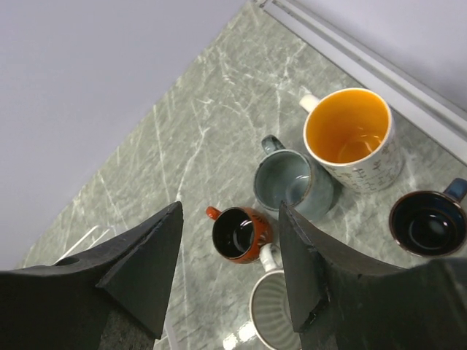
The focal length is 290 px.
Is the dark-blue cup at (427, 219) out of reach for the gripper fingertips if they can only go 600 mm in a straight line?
No

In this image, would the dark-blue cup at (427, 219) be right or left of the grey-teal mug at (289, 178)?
Right

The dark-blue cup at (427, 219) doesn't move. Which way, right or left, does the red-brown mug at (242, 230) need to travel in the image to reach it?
Right

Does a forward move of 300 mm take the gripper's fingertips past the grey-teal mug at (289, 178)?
Yes

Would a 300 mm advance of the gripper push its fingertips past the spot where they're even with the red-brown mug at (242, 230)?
Yes

